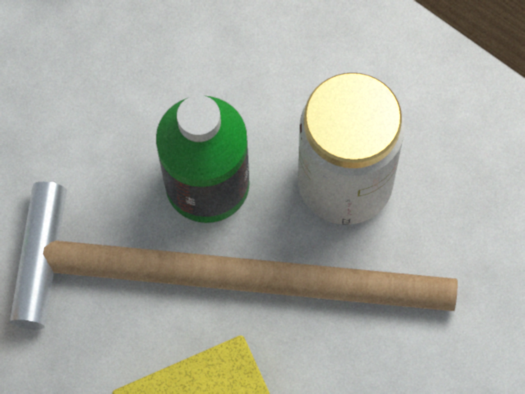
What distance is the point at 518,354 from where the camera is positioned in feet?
3.62

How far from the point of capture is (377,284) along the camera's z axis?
109.6 centimetres

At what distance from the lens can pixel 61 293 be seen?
1.12m

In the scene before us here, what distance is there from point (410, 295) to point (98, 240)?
245mm

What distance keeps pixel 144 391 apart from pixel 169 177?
15.7cm

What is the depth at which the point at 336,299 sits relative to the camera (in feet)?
3.62

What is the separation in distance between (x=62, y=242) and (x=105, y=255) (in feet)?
0.12

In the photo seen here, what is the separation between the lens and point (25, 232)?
44.09 inches

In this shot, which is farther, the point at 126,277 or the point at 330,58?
the point at 330,58

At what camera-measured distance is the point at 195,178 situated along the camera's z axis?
3.456ft

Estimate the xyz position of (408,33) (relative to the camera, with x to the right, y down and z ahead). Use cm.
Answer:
(11.9, -13.3, 119.6)

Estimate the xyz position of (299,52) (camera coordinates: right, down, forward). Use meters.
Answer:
(0.030, -0.117, 1.191)

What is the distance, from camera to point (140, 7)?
120.7 cm

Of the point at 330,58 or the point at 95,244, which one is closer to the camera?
the point at 95,244

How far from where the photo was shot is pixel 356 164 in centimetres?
102.3

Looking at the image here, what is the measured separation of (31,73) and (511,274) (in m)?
0.41
